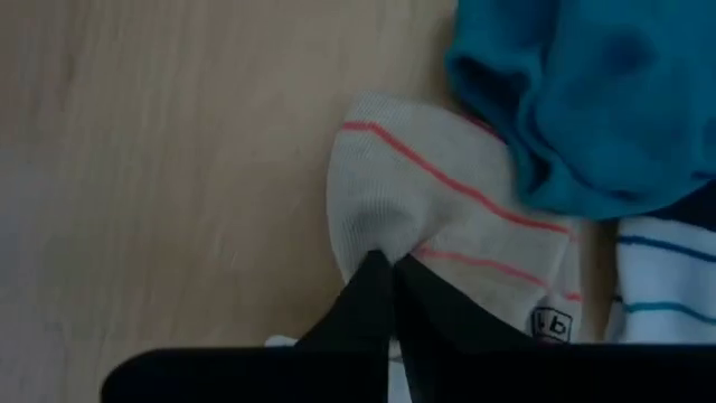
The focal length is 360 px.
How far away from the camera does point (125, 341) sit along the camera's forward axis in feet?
0.346

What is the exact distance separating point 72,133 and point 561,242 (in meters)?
0.150

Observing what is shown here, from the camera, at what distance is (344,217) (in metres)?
0.108

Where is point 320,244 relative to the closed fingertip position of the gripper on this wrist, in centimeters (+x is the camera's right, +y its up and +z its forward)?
(-2.3, 0.6, 0.6)

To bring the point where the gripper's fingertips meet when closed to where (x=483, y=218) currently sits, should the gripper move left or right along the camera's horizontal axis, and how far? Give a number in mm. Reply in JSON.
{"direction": "right", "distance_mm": 28}

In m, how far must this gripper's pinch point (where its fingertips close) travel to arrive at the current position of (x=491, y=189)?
0.039

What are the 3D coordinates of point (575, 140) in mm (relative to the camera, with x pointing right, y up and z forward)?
(59, 18, 100)

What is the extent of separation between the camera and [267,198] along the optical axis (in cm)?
11.2

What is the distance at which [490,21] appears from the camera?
0.102 metres

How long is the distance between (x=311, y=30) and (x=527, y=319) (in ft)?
0.373

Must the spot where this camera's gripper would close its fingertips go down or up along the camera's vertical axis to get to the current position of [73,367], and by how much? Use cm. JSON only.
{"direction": "down", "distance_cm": 2.8}

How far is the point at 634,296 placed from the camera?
0.120 metres

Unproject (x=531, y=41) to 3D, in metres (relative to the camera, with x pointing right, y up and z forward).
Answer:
(0.047, 0.044, 0.098)

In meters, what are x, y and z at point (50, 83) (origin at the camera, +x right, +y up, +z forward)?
(-0.088, 0.034, 0.102)

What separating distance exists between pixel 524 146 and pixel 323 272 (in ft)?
0.236

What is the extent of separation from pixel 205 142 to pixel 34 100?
0.154ft

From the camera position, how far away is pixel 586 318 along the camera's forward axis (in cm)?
13.2

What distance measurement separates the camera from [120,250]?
0.345 feet

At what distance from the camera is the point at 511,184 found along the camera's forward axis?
0.114 meters

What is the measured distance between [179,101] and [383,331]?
0.298 feet

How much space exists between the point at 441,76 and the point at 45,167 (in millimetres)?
123

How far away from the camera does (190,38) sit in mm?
108
